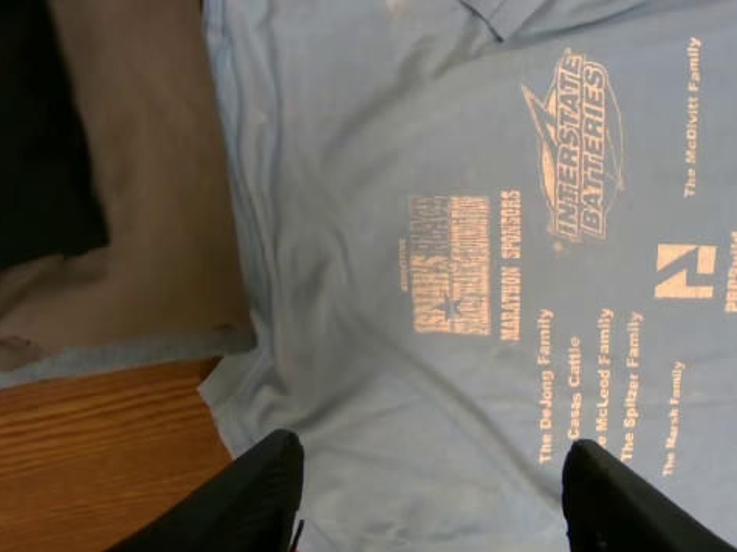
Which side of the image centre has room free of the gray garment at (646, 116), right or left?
left

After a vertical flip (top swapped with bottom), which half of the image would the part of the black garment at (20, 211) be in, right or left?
left

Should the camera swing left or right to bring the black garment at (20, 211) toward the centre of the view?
left

